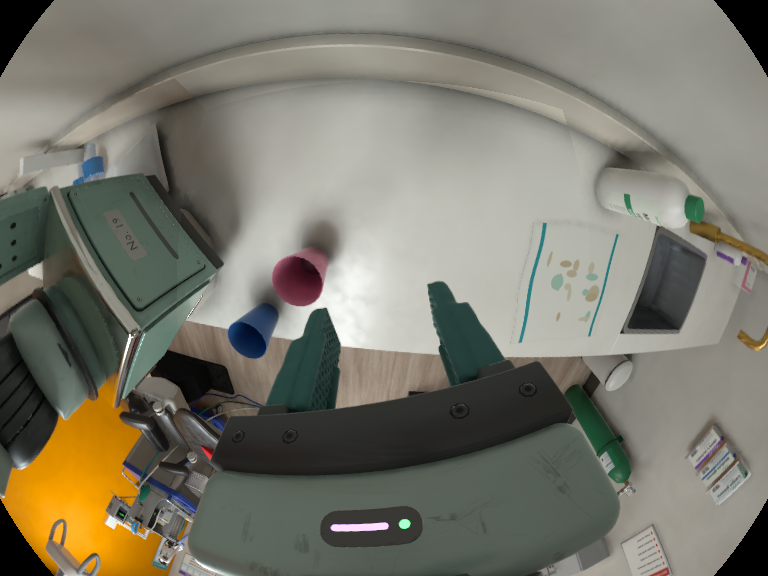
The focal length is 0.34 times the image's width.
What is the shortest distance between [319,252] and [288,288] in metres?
0.064

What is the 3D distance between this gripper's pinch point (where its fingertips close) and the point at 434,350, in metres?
0.310

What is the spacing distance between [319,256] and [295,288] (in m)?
0.055

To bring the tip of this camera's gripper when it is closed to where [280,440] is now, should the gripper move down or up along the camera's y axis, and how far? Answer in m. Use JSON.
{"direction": "down", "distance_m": 0.023}

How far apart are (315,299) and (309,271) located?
81 millimetres

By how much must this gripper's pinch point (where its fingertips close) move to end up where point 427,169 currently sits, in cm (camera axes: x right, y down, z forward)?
(5.9, -17.3, 16.9)

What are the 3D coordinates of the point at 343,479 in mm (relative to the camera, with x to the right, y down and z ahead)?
(-9, 40, 45)

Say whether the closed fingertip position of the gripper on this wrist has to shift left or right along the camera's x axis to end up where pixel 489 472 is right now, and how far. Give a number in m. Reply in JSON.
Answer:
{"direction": "right", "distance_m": 0.021}

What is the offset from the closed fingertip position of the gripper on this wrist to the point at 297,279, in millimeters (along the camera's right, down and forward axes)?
(-120, -28, 203)

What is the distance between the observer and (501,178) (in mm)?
321

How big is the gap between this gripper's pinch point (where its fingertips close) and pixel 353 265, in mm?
234

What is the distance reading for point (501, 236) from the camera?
355 millimetres

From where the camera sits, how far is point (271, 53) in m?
0.181

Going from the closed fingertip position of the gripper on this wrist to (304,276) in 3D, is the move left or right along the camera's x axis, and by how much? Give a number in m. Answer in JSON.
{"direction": "left", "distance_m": 0.114}

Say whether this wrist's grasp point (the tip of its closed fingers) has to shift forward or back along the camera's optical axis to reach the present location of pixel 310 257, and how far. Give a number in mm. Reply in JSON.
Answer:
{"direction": "forward", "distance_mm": 151}

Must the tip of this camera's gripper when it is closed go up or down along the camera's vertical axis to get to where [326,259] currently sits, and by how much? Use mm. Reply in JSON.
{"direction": "up", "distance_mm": 56}

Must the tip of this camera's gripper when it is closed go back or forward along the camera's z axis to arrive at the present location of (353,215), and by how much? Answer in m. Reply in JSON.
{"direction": "forward", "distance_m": 0.196}

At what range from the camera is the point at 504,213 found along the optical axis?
1.119ft

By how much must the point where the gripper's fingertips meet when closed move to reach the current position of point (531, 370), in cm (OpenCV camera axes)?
(4.0, 0.5, -9.3)

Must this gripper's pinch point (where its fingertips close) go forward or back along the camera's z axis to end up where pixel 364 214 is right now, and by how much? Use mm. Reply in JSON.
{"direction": "forward", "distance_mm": 195}
